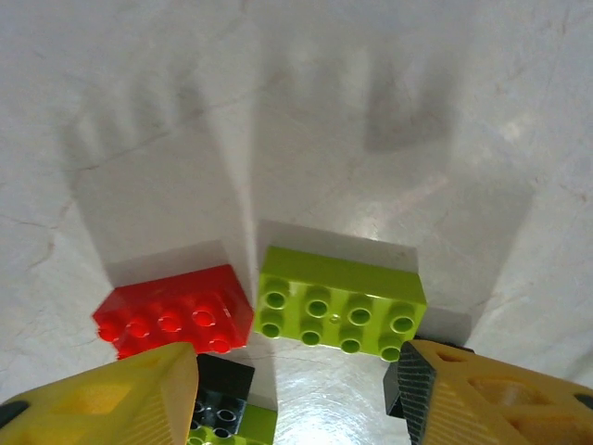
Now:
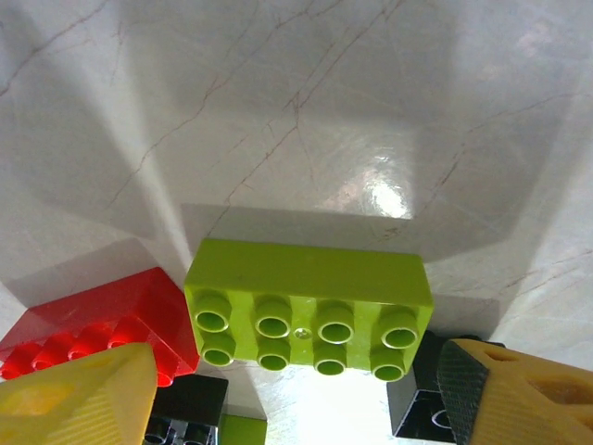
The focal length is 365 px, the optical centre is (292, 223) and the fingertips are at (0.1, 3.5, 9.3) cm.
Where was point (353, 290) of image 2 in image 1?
[374, 289]
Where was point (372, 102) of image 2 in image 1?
[399, 169]
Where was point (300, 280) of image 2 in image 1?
[337, 279]
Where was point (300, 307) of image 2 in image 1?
[337, 297]
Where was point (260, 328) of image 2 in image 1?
[309, 309]
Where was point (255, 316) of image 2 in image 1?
[305, 301]
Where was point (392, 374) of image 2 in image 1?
[394, 354]
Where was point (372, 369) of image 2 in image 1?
[379, 350]
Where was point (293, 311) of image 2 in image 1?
[332, 299]
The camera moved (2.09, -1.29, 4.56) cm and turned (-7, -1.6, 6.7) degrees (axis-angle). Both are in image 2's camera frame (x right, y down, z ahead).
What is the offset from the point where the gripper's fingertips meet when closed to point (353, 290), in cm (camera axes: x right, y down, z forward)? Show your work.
Match in image 1: (374, 289)
Lens distortion: small
Corrected for the turn = (374, 289) rotated by (7, 1.6, -6.7) degrees = (388, 234)
Shift in y = 234 - 290 = -56 px
Pixels from centre = 234 - 223 = 11 px
Depth = (focal length · move down - pixels from centre · move ahead) / shift = (365 · (-1.29) - 11 · 4.56) / (-56) = (-470.85 - 50.16) / (-56) = -521.01 / (-56) = 9.3 cm
Right of the camera = (x - centre x) · depth / focal length = (353 - 292) · 9.3 / 365 = 1.6 cm
Down from the camera = (y - centre y) · depth / focal length = (290 - 223) · 9.3 / 365 = 1.7 cm
From the fingertips = (right, down, depth) - fingertips = (1.6, 1.7, 9.3) - (0.1, 3.5, 9.3) = (1.5, -1.8, 0.0) cm
Would the fingertips close on that exact spot? maybe
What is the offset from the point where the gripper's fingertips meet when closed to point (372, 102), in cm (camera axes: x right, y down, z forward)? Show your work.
Match in image 1: (399, 169)
Lens distortion: small
Corrected for the turn = (399, 169) rotated by (7, 1.6, -6.7) degrees = (403, 108)
Shift in x = 403 - 372 = 31 px
Pixels from centre = 403 - 292 = 111 px
Depth = (focal length · move right - pixels from centre · move ahead) / shift = (365 · 2.09 - 111 · 4.56) / 31 = (762.85 - 506.16) / 31 = 256.69 / 31 = 8.3 cm
Right of the camera = (x - centre x) · depth / focal length = (372 - 292) · 8.3 / 365 = 1.8 cm
Down from the camera = (y - centre y) · depth / focal length = (102 - 223) · 8.3 / 365 = -2.8 cm
From the fingertips = (right, down, depth) - fingertips = (1.8, -2.8, 8.3) - (0.1, 3.5, 9.3) = (1.7, -6.3, -1.0) cm
Would the fingertips close on that exact spot? no
